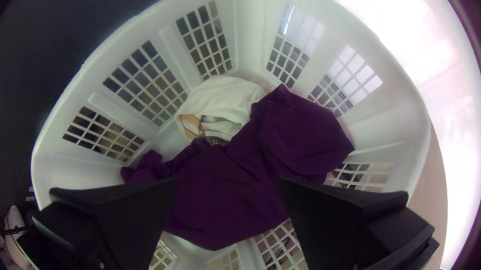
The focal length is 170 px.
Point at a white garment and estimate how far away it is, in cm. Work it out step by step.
Location: (220, 99)
Edge pixels: (188, 139), (244, 79)
Size in pixels = sqrt((244 - 188)^2 + (139 - 79)^2) = 82 px
Actual size ≈ 18.1 cm
Depth = focal length * actual size / size in pixels = 170 * 18.1 / 82 = 37.5 cm
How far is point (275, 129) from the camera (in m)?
0.288
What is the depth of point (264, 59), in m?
0.360
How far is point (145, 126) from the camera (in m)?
0.346
